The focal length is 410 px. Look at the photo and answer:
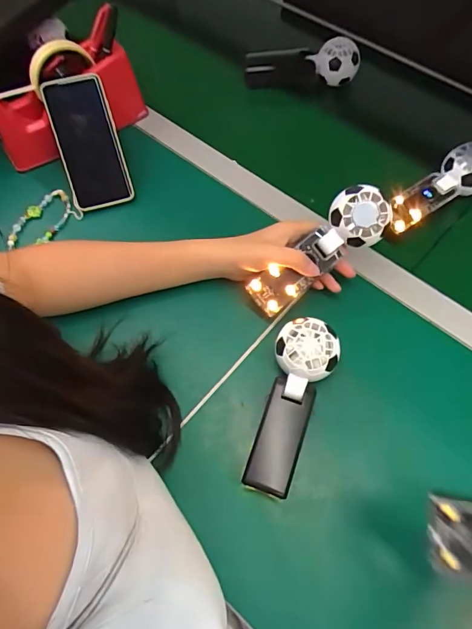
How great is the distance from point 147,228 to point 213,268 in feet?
0.509

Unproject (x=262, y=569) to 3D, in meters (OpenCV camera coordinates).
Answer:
(0.024, 0.224, 0.364)

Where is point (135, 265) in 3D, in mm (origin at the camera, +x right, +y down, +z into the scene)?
(-112, -54, 463)

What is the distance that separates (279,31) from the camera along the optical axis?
0.881 m

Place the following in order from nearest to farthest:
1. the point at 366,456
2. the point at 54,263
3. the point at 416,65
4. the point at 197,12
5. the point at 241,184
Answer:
the point at 366,456, the point at 54,263, the point at 241,184, the point at 416,65, the point at 197,12

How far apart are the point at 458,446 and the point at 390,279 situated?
0.193 m

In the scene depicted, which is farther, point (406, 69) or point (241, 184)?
point (406, 69)

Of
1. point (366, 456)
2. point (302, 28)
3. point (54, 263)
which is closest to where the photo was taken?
point (366, 456)

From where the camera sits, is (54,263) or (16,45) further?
(16,45)

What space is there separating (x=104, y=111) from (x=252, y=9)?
1.738 ft

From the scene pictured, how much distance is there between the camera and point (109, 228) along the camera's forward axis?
558mm

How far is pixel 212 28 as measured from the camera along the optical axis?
1017 mm

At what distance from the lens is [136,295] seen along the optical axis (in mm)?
485

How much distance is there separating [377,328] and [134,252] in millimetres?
282

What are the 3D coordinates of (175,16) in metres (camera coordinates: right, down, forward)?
(-0.153, -0.760, 1.056)

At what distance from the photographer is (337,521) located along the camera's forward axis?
0.380 m

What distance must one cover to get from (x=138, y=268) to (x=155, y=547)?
0.958ft

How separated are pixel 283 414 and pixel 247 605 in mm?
163

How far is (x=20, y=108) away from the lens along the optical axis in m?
0.571

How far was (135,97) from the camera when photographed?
59.6 cm

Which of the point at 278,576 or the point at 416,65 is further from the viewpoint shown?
the point at 416,65

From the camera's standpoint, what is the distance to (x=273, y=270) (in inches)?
17.33

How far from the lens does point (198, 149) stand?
58.9 centimetres
